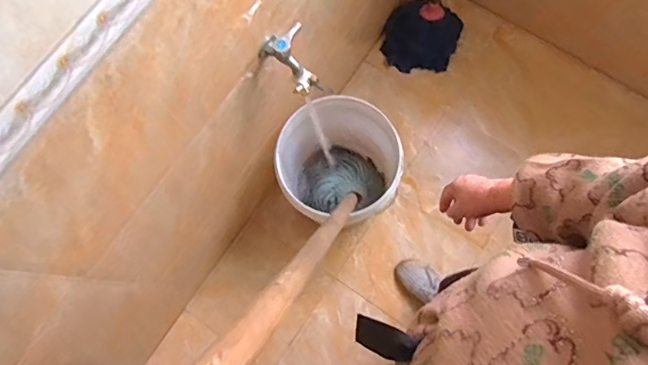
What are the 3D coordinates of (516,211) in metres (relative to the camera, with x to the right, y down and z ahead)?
(0.220, 0.033, 0.547)

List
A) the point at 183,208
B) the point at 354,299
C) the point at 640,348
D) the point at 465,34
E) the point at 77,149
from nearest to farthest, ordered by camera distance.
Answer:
the point at 640,348 → the point at 77,149 → the point at 183,208 → the point at 354,299 → the point at 465,34

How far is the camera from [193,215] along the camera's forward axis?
1076 mm

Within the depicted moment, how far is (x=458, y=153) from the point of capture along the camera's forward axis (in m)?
1.45

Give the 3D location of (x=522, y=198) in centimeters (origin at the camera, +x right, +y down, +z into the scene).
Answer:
(22.4, 1.8, 53.8)

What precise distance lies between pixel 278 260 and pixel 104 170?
75.7 centimetres

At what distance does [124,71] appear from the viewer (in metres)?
0.59

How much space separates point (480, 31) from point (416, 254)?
28.56 inches

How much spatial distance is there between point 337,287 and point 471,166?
53.3 cm

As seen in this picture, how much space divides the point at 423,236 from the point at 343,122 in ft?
1.34

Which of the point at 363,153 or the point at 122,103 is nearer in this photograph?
the point at 122,103

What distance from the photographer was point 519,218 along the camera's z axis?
0.55 m

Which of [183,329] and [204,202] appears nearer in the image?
[204,202]

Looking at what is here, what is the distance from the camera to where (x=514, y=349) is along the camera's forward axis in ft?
0.90

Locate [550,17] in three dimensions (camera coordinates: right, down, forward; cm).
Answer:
(66.6, -48.4, 138.6)

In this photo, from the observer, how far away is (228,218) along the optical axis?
1.25 meters

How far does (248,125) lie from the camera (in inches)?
41.29

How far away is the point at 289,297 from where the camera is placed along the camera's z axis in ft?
1.49

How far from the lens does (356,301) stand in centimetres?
134.8

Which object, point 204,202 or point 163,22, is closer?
point 163,22

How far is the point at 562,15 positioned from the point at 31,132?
136.6 cm

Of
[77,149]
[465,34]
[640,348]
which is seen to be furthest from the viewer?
[465,34]

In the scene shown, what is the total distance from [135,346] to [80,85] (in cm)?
81.3
